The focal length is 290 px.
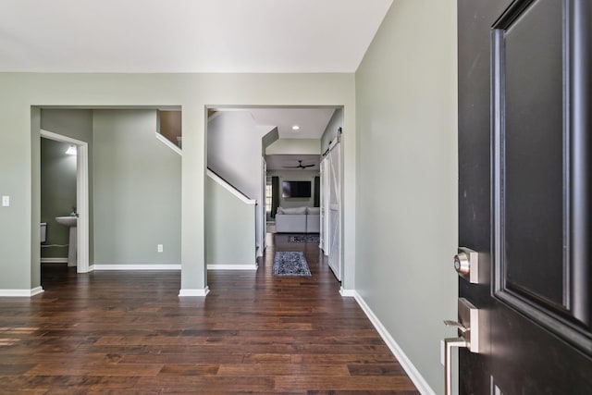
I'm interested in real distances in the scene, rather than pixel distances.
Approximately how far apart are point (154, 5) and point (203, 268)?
2520mm

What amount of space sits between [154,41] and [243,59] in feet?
2.69

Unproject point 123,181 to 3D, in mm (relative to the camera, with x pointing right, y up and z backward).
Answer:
(-2650, 242, -4387)

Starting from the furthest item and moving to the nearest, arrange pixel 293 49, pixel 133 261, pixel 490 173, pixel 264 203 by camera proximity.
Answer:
pixel 264 203 > pixel 133 261 > pixel 293 49 > pixel 490 173

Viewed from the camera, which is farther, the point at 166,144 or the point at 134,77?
the point at 166,144

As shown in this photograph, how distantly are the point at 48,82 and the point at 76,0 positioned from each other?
164cm

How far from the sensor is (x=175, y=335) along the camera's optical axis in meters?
2.35

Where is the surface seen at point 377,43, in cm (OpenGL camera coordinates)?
(69, 130, -241)

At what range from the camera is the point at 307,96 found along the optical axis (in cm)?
323

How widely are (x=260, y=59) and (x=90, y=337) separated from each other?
2.94 meters

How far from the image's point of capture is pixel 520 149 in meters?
0.52

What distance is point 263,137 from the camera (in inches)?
231

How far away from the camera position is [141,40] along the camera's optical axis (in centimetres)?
259

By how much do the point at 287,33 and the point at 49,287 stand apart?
406 cm

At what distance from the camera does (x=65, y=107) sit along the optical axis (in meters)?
3.26

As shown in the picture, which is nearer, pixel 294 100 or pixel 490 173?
pixel 490 173

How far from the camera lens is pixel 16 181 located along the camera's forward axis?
324cm

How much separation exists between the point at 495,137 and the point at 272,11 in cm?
214

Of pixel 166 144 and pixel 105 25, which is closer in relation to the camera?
pixel 105 25

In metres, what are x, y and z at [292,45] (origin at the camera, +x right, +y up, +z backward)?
(-0.03, 1.42, -2.68)

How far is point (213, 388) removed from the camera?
173 centimetres

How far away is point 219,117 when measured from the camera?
18.9 ft

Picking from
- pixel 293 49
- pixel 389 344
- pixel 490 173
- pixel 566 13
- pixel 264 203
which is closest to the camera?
pixel 566 13
